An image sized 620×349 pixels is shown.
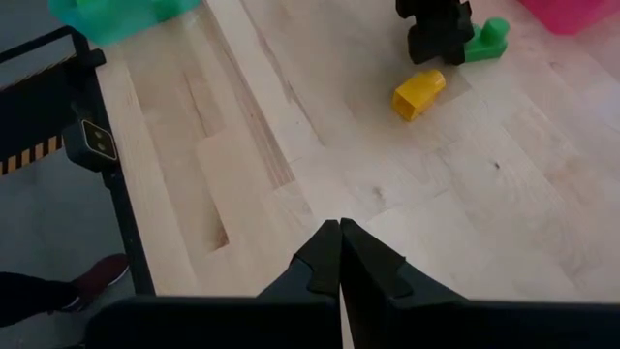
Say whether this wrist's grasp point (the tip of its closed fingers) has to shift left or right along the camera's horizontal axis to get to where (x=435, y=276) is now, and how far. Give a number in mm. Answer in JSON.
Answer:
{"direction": "right", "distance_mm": 110}

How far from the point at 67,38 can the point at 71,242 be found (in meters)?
1.125

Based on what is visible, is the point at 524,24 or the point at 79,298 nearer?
the point at 524,24

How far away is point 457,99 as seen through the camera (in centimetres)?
36.5

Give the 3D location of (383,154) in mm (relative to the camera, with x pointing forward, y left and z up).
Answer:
(351, -80, 25)

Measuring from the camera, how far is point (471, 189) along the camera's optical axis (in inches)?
12.92

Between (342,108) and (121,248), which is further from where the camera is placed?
(121,248)

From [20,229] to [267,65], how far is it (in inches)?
59.50

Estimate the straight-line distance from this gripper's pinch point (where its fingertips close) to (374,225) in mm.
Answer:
227

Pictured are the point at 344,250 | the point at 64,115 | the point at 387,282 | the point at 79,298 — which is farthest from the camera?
the point at 64,115

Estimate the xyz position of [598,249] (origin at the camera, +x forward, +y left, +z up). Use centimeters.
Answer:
(29.6, -27.4, -6.9)

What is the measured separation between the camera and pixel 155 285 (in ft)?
1.086

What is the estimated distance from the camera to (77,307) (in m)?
1.135

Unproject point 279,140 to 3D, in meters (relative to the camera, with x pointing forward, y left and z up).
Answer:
(0.372, 0.038, 0.043)

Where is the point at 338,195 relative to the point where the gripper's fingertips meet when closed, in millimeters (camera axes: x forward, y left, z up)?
(232, -19, -2)

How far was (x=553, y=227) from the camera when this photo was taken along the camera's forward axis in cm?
30.7

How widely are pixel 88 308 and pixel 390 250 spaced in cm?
146.8

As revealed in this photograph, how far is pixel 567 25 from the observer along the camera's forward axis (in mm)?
365

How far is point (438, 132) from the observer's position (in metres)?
0.354

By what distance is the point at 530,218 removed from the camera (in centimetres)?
31.2

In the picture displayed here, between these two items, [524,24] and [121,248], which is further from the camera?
[121,248]

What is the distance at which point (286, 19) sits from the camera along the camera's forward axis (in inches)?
17.06

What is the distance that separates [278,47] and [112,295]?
122.1 centimetres

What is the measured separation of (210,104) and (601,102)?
454 millimetres

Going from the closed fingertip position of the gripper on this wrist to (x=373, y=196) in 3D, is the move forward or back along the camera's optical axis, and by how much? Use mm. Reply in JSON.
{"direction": "forward", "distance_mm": 228}

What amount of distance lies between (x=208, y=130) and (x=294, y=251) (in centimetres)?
18.4

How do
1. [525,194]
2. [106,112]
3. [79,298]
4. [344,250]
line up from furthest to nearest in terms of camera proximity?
[79,298] > [106,112] > [525,194] > [344,250]
